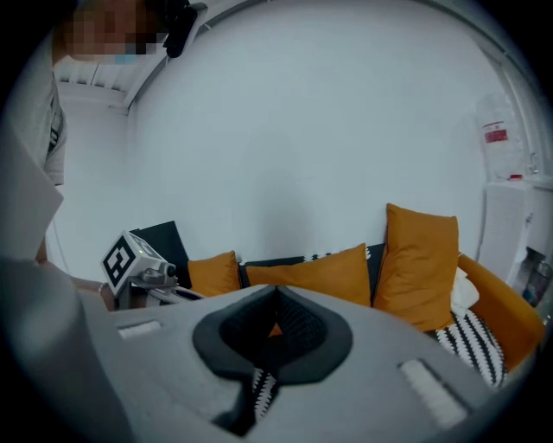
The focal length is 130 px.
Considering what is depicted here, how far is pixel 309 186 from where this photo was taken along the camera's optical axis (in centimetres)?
57.3

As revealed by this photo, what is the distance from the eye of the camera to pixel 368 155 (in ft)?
1.538

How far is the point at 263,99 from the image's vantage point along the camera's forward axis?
0.522m

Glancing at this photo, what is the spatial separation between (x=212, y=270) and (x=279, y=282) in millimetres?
446

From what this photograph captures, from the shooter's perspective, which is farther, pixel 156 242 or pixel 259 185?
pixel 156 242

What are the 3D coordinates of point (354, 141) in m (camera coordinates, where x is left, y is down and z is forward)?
(-0.335, -0.347, 0.471)

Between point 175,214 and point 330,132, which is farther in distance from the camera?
point 175,214

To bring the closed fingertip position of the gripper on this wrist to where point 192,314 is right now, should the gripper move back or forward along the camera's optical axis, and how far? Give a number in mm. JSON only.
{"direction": "back", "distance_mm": 54}

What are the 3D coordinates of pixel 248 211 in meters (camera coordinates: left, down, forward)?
(0.159, -0.050, 0.688)

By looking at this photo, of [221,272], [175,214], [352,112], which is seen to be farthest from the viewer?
[175,214]

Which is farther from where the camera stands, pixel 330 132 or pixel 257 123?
pixel 257 123

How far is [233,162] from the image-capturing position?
64.3cm

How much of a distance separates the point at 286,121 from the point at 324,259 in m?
0.639

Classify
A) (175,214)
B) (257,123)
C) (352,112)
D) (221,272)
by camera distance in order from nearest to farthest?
(352,112) < (257,123) < (221,272) < (175,214)

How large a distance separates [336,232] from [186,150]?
1.051 meters

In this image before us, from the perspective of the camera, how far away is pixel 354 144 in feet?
1.557

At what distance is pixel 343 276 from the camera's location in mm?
437

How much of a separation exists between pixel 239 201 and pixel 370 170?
655mm

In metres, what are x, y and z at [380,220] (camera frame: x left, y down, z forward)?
(-0.476, -0.003, 0.515)

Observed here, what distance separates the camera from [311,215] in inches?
23.68

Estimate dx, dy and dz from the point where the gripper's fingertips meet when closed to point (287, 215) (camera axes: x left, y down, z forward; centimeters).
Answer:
(-5.2, -7.7, 52.8)

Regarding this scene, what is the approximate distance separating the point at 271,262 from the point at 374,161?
0.715 meters

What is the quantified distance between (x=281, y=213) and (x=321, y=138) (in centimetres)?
39.8

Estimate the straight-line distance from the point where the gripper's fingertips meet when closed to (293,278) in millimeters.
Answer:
429

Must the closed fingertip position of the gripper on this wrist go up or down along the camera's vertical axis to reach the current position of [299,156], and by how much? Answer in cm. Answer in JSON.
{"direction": "up", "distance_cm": 34.6}

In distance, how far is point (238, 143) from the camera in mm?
612

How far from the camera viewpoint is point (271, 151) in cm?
58.0
